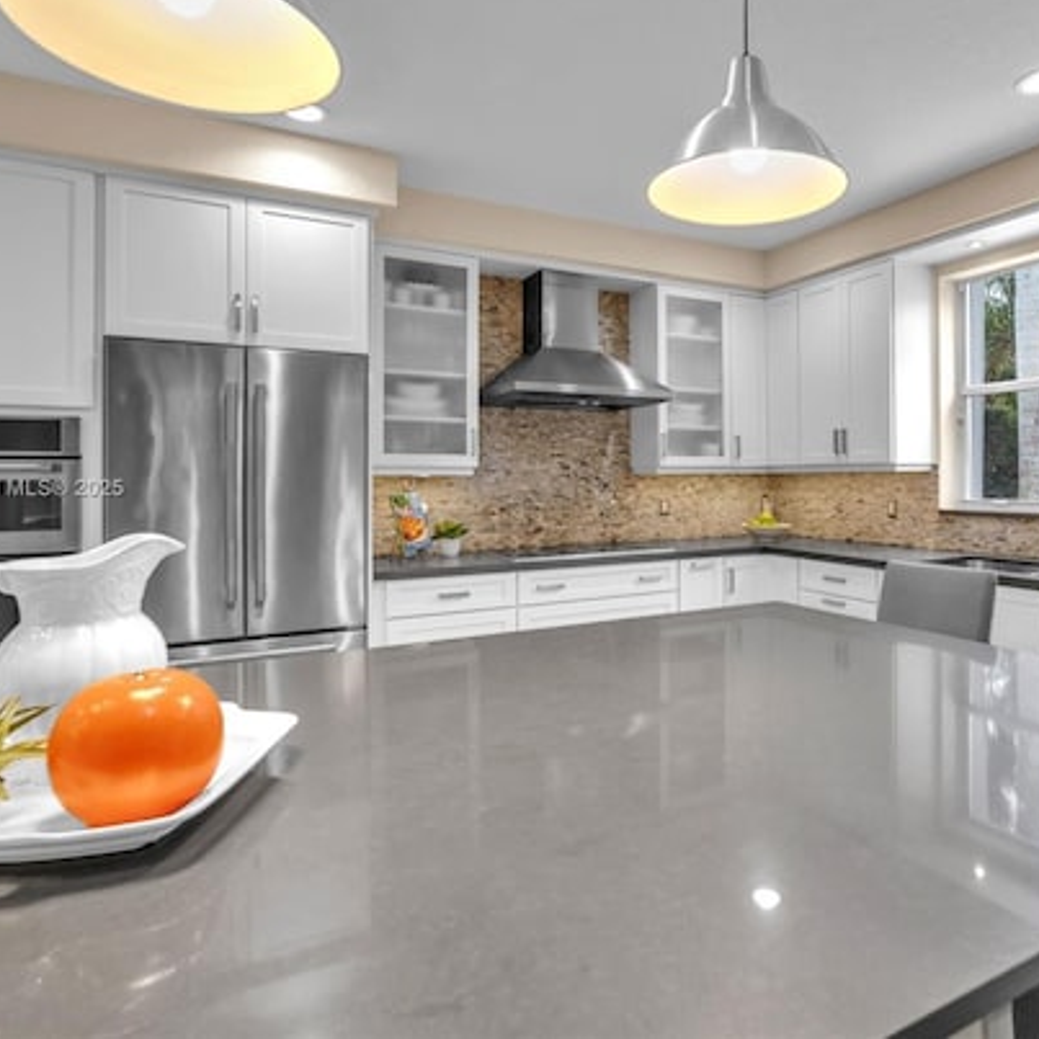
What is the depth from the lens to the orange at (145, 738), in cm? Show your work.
Opposite edges: (46, 746), (224, 746)
Actual span across the view ≈ 16.7 cm
Span in pixels = 224 − 46 = 178 px
Focal length ≈ 780 px
Depth = focal length × actual span / span in pixels = 780 × 16.7 / 178 = 73.2 cm
